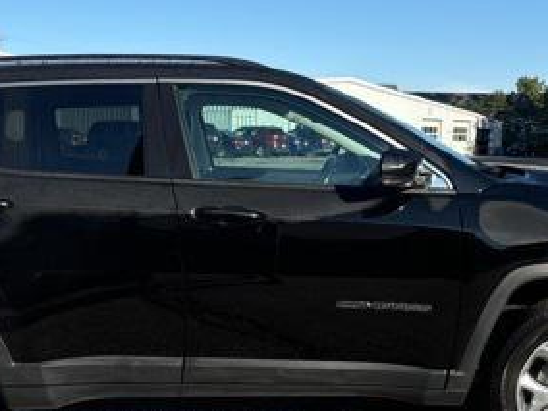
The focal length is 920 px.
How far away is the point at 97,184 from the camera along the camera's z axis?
407cm

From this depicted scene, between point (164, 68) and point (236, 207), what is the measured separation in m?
0.76

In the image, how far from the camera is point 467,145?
65.4 meters

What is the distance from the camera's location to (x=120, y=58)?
14.5 feet

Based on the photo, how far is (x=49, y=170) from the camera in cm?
411

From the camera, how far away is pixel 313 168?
420 centimetres

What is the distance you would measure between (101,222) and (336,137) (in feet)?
3.70

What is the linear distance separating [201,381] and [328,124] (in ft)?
4.27

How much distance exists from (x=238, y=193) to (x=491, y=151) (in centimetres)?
6538

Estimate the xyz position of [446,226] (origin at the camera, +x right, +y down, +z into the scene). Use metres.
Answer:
(0.76, 0.10, 4.04)

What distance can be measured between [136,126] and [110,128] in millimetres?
116

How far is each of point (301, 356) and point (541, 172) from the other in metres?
1.73

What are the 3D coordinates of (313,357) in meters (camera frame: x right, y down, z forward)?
(0.18, 0.69, 4.09)

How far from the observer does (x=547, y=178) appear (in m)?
4.57

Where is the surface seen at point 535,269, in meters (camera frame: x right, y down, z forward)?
(1.15, 0.28, 4.05)

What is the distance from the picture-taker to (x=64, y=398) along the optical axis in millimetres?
4112

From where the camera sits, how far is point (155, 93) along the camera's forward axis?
13.8ft

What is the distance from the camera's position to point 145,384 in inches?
161
